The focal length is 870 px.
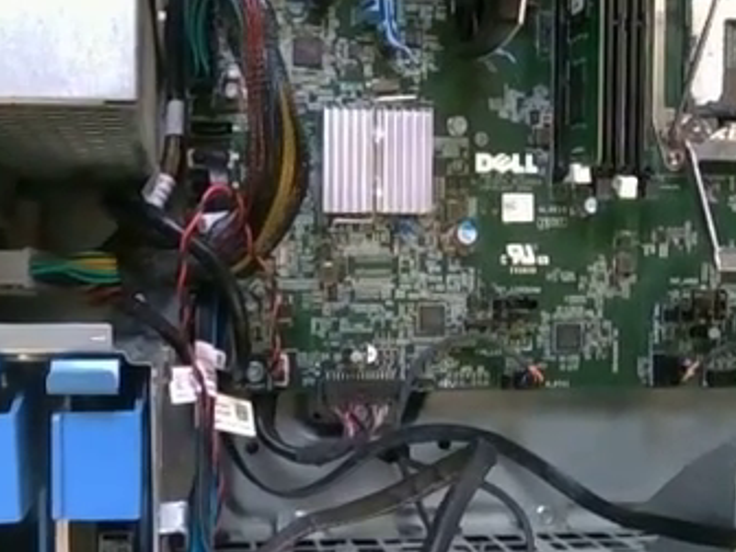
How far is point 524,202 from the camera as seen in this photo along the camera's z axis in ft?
1.20

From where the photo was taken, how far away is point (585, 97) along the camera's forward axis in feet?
1.15

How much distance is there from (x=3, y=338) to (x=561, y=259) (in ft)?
0.80

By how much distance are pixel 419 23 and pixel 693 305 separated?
0.16 metres

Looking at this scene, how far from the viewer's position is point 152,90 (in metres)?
0.24

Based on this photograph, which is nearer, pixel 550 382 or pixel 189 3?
pixel 189 3

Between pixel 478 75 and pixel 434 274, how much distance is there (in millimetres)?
82

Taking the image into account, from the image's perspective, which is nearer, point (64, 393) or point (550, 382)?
point (64, 393)

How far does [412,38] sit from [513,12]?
0.07 metres

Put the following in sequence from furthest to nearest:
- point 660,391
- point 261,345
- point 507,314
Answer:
point 660,391 > point 507,314 > point 261,345

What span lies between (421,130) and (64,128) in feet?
0.53

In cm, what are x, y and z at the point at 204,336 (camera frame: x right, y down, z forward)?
(-5.6, 2.1, 29.4)

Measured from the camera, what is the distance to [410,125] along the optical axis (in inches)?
13.67

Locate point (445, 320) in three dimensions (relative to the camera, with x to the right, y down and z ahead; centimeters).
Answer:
(3.1, 1.9, 36.0)

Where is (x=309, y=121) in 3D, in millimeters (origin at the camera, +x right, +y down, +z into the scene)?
(-24, -60, 346)

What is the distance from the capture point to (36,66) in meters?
0.19

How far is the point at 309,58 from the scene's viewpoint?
34.7cm

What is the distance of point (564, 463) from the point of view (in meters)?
0.38

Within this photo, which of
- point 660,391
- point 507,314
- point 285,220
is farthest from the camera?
point 660,391

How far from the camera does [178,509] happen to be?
0.26 metres

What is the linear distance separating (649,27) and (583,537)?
0.687 ft

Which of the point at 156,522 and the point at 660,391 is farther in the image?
the point at 660,391

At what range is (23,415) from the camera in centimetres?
20.0
